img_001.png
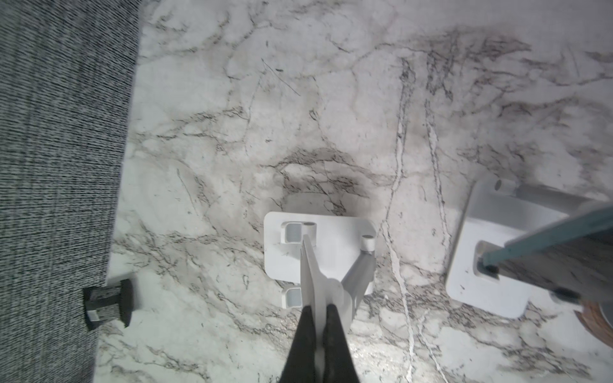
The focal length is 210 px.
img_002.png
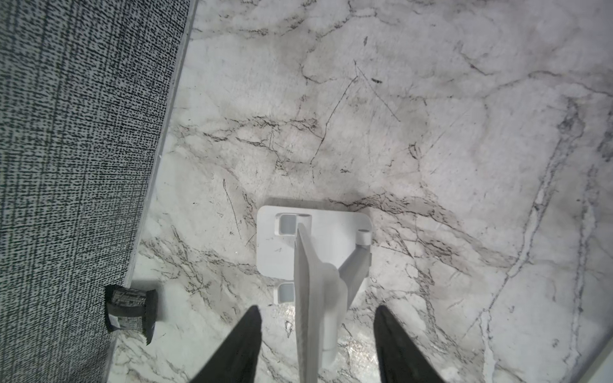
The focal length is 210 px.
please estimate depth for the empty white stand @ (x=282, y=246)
Around 21.2 centimetres.

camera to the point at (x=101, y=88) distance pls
Around 23.4 centimetres.

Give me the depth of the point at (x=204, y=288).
Around 24.3 centimetres.

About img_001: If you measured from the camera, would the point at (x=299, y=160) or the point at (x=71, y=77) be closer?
The point at (x=299, y=160).

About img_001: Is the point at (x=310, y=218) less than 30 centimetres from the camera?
Yes.

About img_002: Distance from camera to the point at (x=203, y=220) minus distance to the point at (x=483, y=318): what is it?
Around 6.7 centimetres.

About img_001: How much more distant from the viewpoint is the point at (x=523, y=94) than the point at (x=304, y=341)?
Around 12.2 centimetres.

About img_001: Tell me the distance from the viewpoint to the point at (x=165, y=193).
Around 27.8 centimetres.

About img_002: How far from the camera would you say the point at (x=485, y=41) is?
Around 15.8 centimetres.

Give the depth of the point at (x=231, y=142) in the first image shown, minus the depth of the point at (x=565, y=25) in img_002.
11.1 centimetres.

